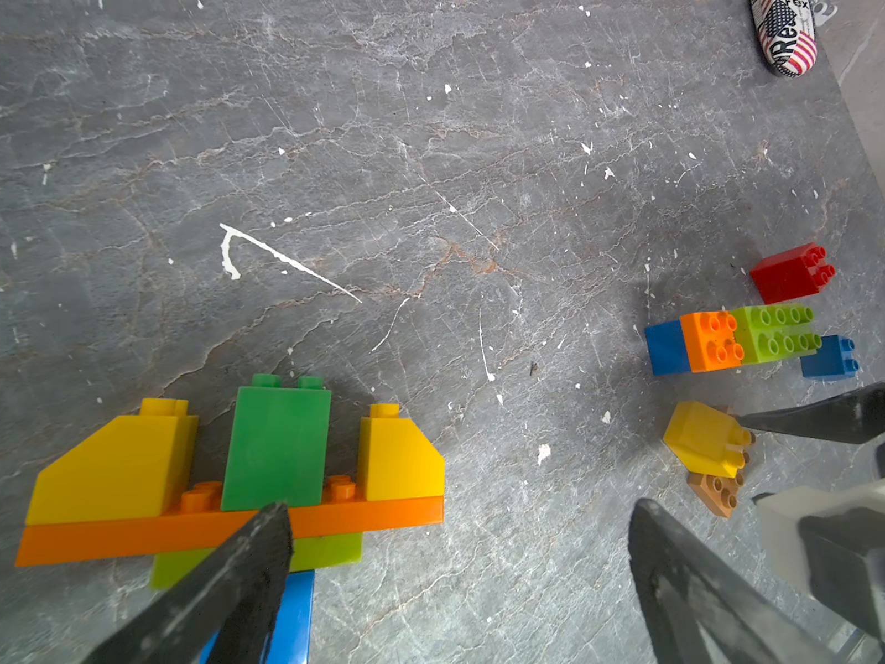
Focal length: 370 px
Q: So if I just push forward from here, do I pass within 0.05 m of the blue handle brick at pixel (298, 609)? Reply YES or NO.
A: NO
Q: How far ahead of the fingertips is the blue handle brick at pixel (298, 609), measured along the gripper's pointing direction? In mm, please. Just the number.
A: 7
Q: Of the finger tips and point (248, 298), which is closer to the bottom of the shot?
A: the finger tips
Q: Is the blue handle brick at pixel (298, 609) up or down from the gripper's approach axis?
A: down
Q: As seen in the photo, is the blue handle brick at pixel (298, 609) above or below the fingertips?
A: below
